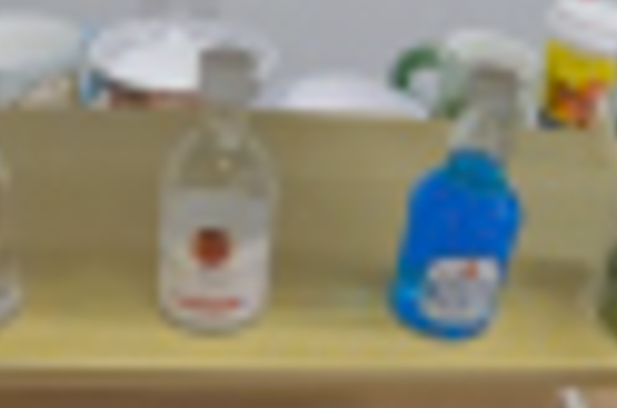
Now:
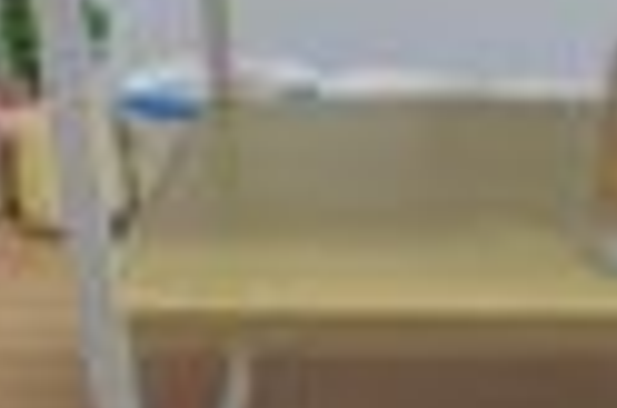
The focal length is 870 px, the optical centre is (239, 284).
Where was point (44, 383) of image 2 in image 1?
out of view
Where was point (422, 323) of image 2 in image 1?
out of view
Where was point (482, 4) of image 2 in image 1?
out of view
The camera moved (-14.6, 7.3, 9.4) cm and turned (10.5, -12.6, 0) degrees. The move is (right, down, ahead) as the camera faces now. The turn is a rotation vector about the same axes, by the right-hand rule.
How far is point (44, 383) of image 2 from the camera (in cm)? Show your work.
In image 1: out of view, so can't triangulate
Estimated depth ~ 47.9 cm
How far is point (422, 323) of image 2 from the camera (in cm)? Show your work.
In image 1: out of view, so can't triangulate
Estimated depth ~ 21.2 cm
